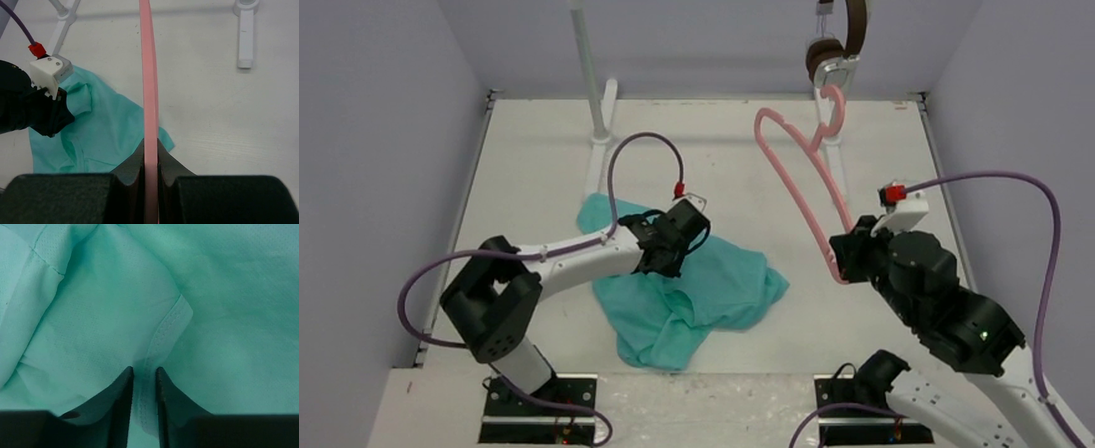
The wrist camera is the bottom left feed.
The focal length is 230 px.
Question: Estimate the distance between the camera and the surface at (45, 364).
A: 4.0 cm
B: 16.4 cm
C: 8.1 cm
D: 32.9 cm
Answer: B: 16.4 cm

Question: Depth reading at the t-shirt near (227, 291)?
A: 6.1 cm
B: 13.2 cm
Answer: B: 13.2 cm

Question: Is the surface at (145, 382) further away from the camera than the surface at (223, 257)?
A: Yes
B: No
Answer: A: Yes

